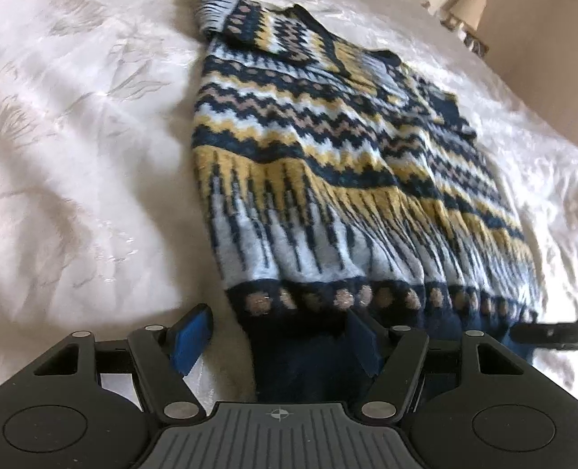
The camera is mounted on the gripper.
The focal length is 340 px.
Prompt: Let me know the depth of the sweater @ [328, 152]. (in millimeters) Reply in plain English.
Response: It's 250mm away.

